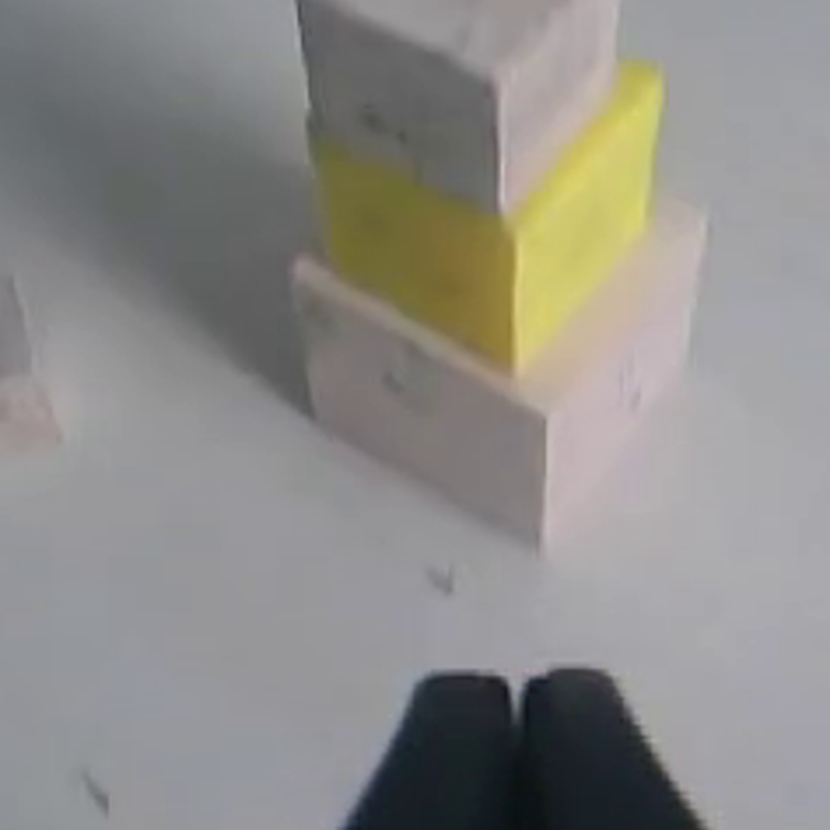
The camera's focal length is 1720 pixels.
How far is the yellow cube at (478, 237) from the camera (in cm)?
43.7
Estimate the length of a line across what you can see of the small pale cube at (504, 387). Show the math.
Real size: about 10.8 cm
Edges: (315, 415), (682, 361)
Size in the image = sqrt((682 - 315)^2 + (415 - 361)^2) = 371 px
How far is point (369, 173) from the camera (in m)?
0.398
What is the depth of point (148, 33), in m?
0.609
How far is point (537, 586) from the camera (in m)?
0.481
